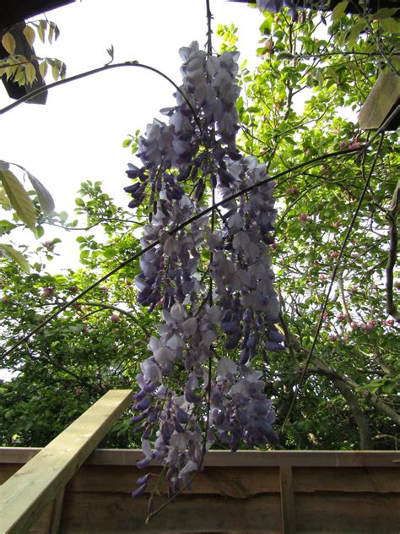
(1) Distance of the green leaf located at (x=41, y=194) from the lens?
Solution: Approx. 68.4 cm.
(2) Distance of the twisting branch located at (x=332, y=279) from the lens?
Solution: Approx. 92.1 cm.
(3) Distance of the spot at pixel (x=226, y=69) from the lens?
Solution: Approx. 79.7 cm.
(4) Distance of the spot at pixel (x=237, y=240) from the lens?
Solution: Approx. 78.7 cm.
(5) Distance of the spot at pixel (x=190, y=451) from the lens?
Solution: Approx. 80.7 cm.
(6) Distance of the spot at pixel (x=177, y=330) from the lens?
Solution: Approx. 77.4 cm.
